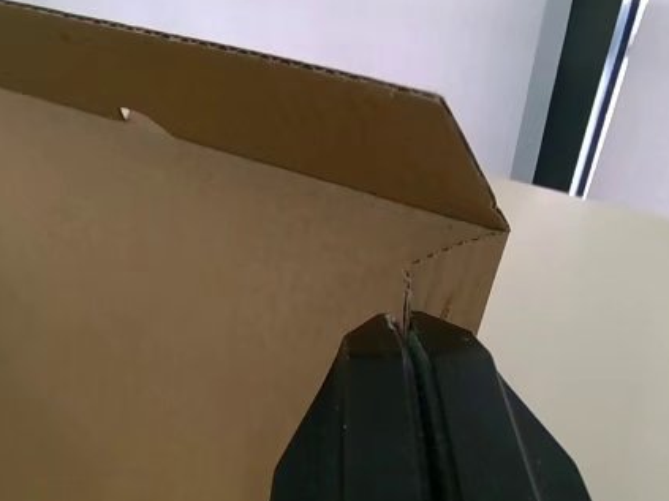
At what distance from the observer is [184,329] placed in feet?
0.46

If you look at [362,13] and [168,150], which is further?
[362,13]

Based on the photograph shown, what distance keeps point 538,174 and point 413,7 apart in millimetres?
225

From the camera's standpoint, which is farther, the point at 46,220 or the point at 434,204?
the point at 46,220

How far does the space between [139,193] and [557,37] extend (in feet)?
1.90

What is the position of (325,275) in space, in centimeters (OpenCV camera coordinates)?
(-0.2, 0.5, 12.4)

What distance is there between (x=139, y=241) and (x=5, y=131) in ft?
0.19

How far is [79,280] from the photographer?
155 millimetres

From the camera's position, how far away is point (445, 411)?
0.220 feet

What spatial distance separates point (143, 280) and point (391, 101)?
0.275 feet

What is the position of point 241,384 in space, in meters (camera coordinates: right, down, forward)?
(-0.020, 0.029, 0.132)

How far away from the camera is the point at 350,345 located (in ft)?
0.26

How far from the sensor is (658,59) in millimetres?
598

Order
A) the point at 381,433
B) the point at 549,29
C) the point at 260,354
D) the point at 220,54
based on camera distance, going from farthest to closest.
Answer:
the point at 549,29 > the point at 260,354 > the point at 220,54 > the point at 381,433

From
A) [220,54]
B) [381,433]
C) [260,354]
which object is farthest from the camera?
[260,354]

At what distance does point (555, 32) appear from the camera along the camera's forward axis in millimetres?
615

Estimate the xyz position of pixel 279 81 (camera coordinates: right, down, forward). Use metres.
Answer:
(-0.009, -0.026, 0.096)

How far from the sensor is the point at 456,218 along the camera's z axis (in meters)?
0.11

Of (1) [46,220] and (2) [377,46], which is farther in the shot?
(2) [377,46]

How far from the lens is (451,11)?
0.66 m

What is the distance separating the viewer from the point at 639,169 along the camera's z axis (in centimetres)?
66.1

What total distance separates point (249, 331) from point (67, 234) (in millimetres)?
59

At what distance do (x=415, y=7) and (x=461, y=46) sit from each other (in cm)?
6.5
